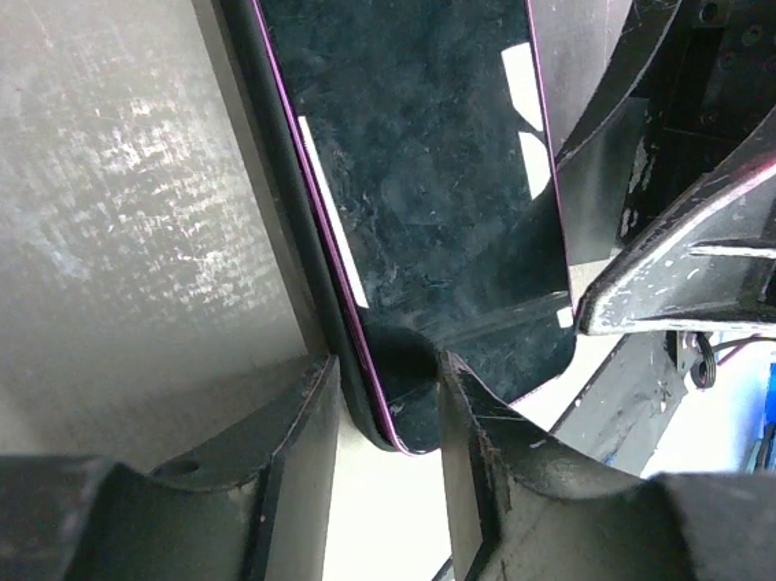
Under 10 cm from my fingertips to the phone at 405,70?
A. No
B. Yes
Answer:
B
